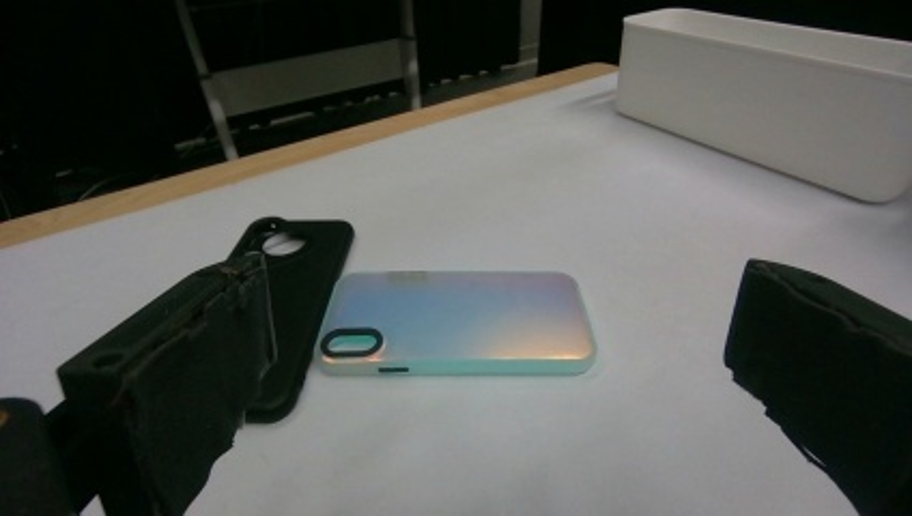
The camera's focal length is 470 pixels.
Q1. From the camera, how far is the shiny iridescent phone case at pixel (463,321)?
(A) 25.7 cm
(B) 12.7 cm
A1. A

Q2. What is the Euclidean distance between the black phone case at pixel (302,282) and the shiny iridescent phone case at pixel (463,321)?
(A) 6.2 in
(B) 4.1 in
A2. B

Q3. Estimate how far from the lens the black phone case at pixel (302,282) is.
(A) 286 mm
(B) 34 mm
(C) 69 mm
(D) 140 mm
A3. A

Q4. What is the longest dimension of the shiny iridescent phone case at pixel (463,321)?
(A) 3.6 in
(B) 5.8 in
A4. B

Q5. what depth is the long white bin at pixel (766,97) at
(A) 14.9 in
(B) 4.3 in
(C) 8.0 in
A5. A

